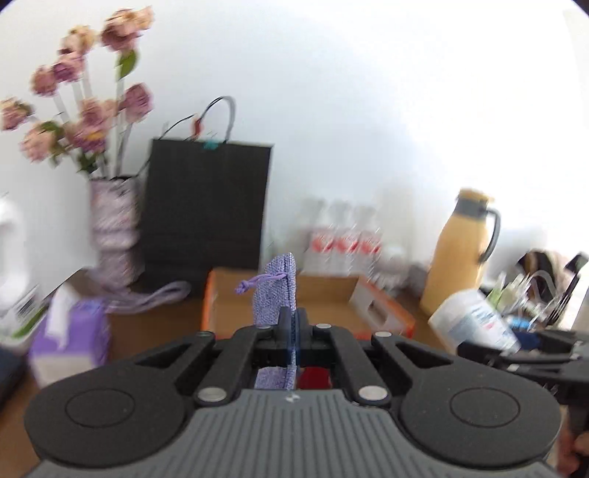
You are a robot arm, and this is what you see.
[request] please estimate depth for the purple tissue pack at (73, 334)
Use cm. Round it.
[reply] Approx. 24 centimeters
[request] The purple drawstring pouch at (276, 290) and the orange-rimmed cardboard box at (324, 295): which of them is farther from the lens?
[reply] The orange-rimmed cardboard box
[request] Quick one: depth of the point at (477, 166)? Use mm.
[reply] Approx. 687 millimeters
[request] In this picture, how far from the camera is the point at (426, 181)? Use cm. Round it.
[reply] Approx. 67 centimeters
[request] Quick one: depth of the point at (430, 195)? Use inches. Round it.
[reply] Approx. 27 inches
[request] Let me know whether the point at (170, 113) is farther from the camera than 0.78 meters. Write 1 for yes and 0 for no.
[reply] 0
